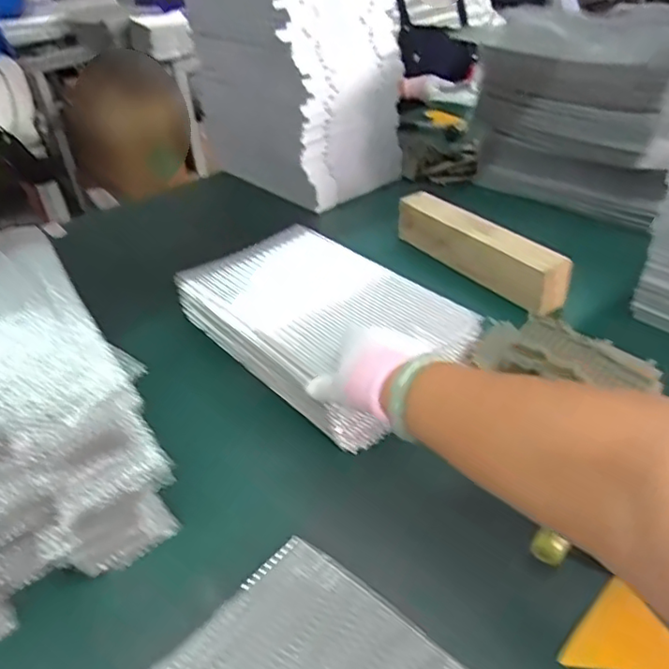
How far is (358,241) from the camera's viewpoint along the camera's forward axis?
1014 mm

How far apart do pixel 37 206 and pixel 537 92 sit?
2.322 m

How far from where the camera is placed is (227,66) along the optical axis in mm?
1105

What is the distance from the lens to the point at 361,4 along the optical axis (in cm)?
94.9

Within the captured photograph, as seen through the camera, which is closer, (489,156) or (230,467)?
(230,467)

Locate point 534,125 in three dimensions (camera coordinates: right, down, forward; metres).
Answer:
(0.323, -0.338, 0.984)

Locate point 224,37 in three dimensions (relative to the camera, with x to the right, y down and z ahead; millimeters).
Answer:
(-190, -511, 1052)

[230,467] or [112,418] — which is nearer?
[112,418]

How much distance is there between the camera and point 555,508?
368 mm

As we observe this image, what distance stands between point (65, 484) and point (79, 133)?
2.470 metres

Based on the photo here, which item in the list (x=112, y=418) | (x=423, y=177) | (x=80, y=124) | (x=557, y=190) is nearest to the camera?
(x=112, y=418)

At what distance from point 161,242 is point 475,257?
1.820 ft

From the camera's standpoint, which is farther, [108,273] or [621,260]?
[108,273]

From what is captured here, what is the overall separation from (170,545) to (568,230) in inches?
31.06

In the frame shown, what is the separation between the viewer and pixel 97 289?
1.067m

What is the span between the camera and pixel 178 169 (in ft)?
7.920

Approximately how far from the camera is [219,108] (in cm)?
120.8

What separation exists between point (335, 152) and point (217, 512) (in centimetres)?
66.1

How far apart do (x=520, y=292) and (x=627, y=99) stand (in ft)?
1.084

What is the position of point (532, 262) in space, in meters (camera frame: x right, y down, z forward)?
(0.239, -0.086, 0.735)

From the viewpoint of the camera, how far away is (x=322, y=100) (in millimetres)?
960

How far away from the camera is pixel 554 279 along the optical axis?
28.35 inches

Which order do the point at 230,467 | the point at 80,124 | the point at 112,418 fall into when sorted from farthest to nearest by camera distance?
the point at 80,124
the point at 230,467
the point at 112,418
